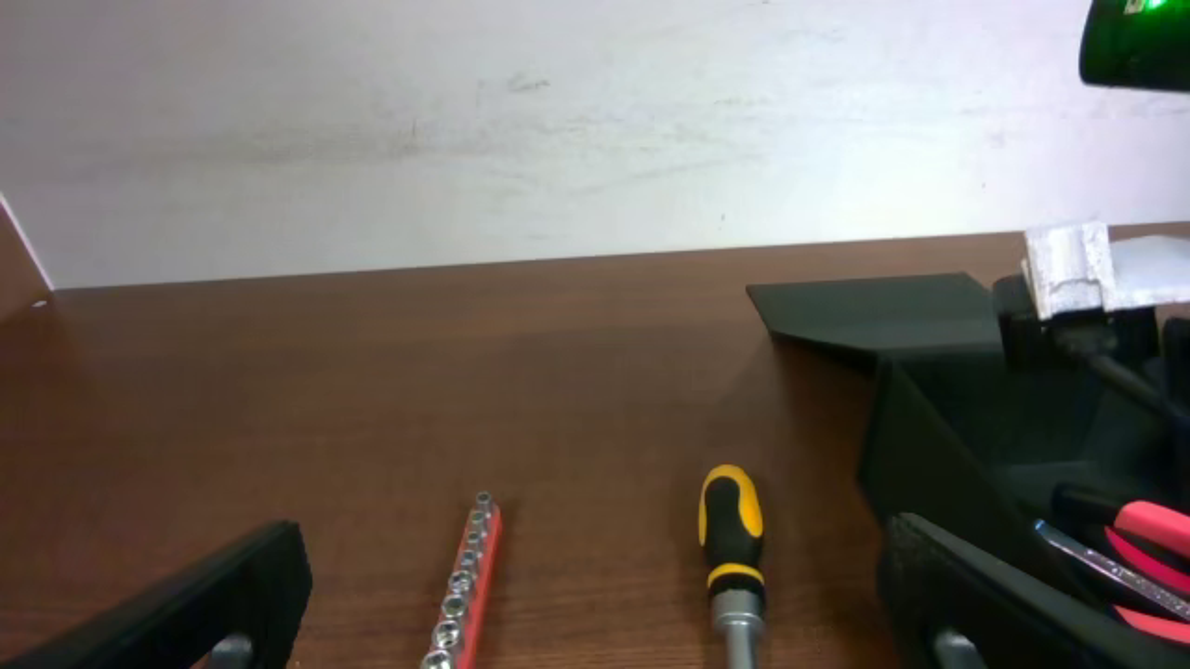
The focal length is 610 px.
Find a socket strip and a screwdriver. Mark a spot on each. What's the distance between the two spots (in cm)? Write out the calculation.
Socket strip: pixel (469, 584), depth ≈ 26.6 cm
Screwdriver: pixel (729, 504), depth ≈ 28.9 cm
Gap in the image plane ≈ 12.3 cm
Depth gap = 28.9 − 26.6 = 2.3 cm
Total distance = √(gap in the image plane² + depth gap²) = √(12.3² + 2.3²) = 12.5 cm
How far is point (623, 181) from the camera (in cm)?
58.6
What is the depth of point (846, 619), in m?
0.265
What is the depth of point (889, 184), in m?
0.601
